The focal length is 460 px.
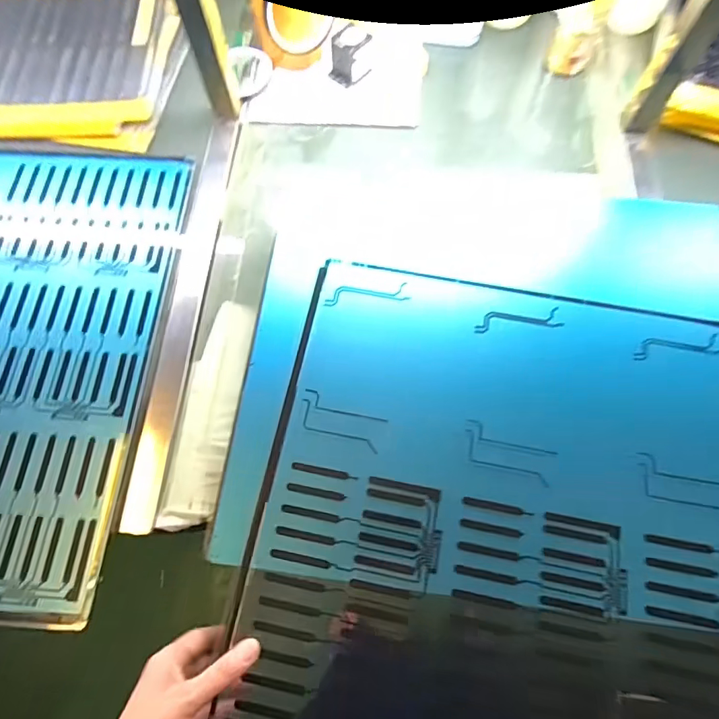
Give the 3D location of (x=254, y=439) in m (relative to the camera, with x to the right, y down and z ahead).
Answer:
(-0.101, 0.077, 0.441)

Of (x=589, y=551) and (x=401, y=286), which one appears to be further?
(x=401, y=286)

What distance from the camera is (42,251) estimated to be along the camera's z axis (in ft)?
1.712

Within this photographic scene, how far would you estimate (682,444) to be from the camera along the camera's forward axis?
1.428ft

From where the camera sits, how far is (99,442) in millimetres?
442

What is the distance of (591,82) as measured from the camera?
637 mm

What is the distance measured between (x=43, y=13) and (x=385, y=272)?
0.634 m

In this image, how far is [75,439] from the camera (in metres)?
0.442

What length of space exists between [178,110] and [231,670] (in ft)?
2.069

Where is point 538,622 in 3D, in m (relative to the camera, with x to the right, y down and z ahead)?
(0.151, 0.221, 0.386)

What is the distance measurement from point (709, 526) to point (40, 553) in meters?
0.596

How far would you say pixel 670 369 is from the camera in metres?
0.461

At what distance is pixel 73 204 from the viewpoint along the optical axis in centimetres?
54.0

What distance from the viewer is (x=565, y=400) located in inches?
17.81

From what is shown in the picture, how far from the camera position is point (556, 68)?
1.998ft

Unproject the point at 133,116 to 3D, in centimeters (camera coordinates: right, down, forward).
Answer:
(-28.8, -31.0, 58.5)

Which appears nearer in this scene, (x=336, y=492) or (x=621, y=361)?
(x=336, y=492)

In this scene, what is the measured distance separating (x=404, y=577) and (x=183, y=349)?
31.0 cm

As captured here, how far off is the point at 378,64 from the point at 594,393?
0.496 m

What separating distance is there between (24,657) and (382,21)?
1409 millimetres

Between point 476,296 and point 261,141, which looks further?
point 261,141
